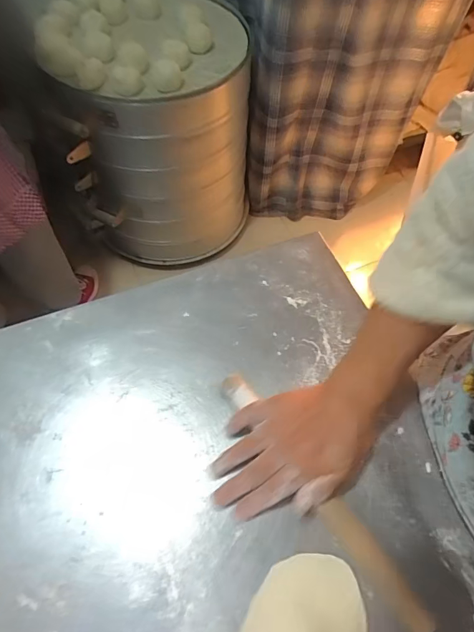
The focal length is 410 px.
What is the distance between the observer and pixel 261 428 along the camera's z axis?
407 millimetres

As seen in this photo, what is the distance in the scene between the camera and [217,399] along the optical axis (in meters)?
0.459

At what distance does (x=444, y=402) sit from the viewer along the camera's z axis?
40.1 centimetres

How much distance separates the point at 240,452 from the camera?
1.333 ft

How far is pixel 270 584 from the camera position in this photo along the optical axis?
0.366m

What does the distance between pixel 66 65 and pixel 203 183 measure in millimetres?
445

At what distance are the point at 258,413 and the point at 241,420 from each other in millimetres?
19

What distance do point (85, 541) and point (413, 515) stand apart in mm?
314

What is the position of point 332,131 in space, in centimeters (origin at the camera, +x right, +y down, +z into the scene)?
(33.3, -64.0, 139.9)

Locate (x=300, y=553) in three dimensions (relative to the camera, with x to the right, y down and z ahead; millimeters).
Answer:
(59, 220, 380)

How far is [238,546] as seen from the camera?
38.3cm

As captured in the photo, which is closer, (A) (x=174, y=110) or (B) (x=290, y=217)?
(A) (x=174, y=110)

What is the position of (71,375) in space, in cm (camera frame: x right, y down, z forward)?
(-18.4, 6.7, 46.6)

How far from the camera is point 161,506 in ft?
1.322

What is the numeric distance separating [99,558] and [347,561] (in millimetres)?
227

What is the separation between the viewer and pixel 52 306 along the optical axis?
129.3 cm

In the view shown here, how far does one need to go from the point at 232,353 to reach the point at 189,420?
9.1 centimetres

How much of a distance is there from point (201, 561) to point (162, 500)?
6.6 cm

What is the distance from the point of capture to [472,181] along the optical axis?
28.3cm

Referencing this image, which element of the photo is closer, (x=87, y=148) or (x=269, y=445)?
(x=269, y=445)

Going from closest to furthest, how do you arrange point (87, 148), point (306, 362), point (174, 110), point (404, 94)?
point (306, 362) < point (174, 110) < point (87, 148) < point (404, 94)

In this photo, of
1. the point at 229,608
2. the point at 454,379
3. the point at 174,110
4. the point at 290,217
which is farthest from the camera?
the point at 290,217

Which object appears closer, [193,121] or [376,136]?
[193,121]
